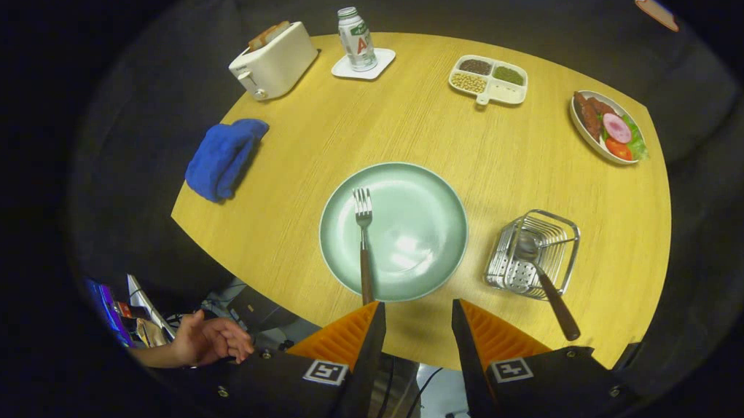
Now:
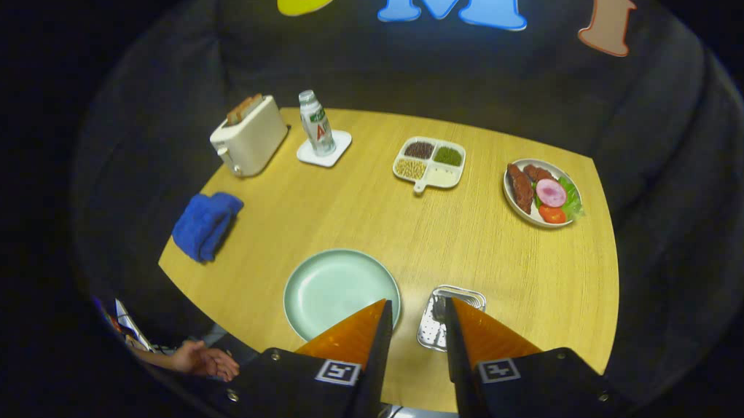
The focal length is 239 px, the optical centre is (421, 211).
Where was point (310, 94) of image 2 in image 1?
[350, 9]
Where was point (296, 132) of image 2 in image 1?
[328, 54]
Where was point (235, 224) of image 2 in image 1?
[258, 150]
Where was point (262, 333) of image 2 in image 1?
[292, 281]
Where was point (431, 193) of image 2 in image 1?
[495, 108]
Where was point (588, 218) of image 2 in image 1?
[651, 161]
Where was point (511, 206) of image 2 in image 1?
[581, 133]
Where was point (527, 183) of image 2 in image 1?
[594, 114]
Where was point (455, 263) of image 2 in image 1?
[526, 188]
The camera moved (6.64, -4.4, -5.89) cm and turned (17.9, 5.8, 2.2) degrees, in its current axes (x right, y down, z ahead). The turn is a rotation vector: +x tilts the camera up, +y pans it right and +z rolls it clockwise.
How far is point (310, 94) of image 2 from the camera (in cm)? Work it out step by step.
In image 1: (350, 9)
Lens distortion: too large to triangulate
Depth ≈ 44.3 cm
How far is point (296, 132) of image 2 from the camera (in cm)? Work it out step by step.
In image 1: (328, 54)
Lens distortion: too large to triangulate
Depth ≈ 66.4 cm
